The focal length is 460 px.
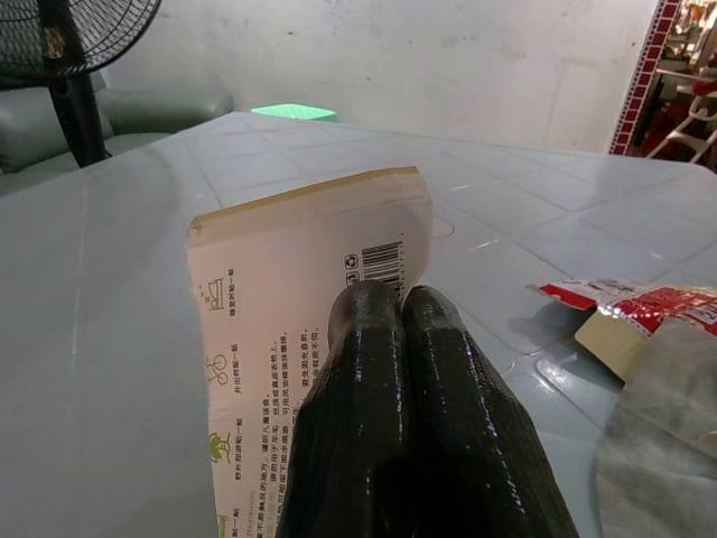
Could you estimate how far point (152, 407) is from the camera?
209mm

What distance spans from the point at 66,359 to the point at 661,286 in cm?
37.3

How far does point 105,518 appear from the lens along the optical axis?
0.16 metres

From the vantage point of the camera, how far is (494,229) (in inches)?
16.70

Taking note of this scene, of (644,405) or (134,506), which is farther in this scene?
(644,405)

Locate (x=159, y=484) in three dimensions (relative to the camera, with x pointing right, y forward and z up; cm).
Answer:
(-7.7, 17.4, -8.3)

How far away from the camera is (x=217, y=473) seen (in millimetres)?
137

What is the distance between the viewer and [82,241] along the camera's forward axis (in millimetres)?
352

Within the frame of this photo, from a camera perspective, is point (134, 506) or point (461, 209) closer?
point (134, 506)

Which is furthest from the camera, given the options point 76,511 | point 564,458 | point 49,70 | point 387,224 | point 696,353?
point 49,70

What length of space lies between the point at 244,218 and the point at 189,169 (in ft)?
1.46

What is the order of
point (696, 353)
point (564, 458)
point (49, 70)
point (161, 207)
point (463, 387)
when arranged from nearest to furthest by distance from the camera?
1. point (463, 387)
2. point (564, 458)
3. point (696, 353)
4. point (161, 207)
5. point (49, 70)

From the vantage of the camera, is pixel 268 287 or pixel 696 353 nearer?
pixel 268 287

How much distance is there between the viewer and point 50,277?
303 mm

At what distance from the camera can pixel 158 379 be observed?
224 millimetres

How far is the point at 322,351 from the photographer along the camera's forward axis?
0.400 ft

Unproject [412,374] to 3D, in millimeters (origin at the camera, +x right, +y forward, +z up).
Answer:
(8, 70, -16)

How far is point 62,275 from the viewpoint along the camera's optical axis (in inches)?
12.07

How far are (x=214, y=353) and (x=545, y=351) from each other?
0.20m

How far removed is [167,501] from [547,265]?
30.9cm

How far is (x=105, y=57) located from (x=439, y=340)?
30.39 inches

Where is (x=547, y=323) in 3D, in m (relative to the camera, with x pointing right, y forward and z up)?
(0.119, 0.290, -0.035)

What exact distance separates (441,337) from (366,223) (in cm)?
4.7
